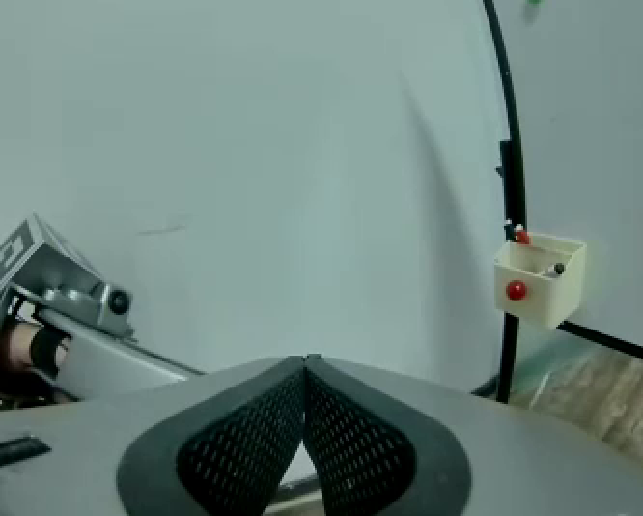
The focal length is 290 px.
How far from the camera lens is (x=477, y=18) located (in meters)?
0.860

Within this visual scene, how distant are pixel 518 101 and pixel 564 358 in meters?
1.616

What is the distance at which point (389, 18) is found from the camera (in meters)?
0.732

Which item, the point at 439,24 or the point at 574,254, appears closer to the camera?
the point at 574,254

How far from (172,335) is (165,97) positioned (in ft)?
1.971

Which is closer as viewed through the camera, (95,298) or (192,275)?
(95,298)

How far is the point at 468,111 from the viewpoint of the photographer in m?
0.913

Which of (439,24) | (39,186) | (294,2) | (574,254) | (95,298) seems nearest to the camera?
(95,298)

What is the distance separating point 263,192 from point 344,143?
267 millimetres

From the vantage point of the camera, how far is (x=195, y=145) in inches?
24.90

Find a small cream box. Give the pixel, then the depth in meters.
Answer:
[541,277], 0.358 meters

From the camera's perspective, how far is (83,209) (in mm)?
569

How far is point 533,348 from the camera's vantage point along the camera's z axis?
124.6 cm

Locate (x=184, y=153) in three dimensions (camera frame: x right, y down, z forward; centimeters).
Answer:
(-33.1, -24.3, 62.7)

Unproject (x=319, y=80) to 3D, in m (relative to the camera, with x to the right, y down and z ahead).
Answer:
(-0.002, -0.483, 0.703)

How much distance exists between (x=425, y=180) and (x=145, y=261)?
848 mm

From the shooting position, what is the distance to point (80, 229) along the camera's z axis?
0.575 metres

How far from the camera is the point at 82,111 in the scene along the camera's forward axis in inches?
20.19
